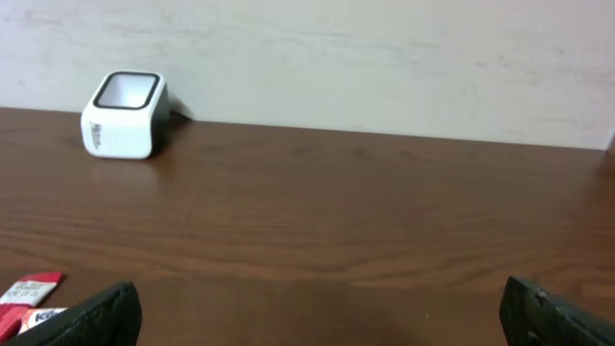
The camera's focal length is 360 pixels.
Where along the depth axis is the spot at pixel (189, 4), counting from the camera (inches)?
20.2 inches

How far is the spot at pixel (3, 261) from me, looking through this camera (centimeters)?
31.2 centimeters

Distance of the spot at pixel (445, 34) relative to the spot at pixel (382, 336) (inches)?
17.4 inches

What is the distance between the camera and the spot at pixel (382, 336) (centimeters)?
26.8 centimeters

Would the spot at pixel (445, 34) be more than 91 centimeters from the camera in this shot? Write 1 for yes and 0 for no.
0

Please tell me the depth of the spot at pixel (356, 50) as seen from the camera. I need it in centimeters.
53.9 centimeters

